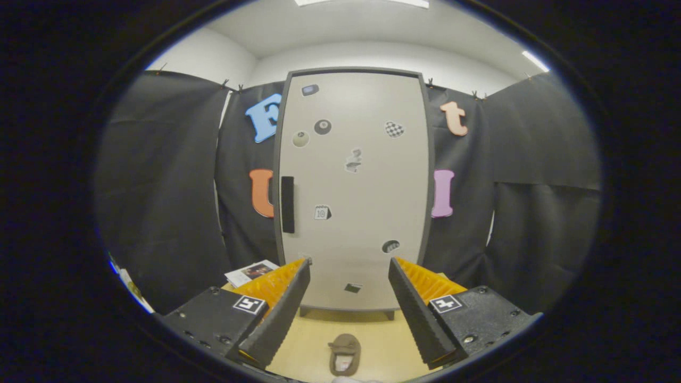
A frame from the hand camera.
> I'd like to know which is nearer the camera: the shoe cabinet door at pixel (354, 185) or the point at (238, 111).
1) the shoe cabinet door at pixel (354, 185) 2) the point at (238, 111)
1) the shoe cabinet door at pixel (354, 185)
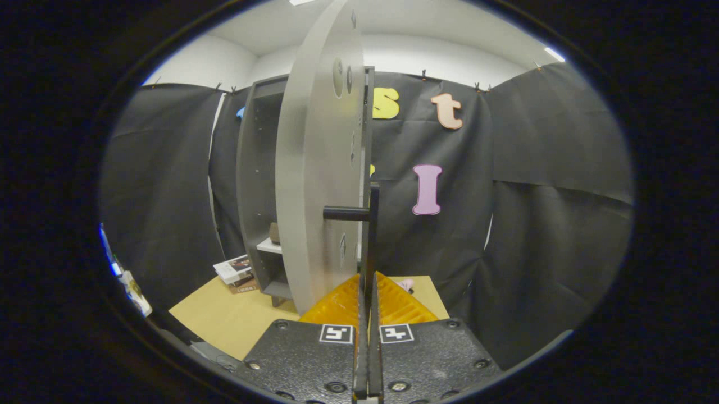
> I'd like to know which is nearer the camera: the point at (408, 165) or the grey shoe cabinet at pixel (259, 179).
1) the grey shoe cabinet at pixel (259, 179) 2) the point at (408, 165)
1) the grey shoe cabinet at pixel (259, 179)
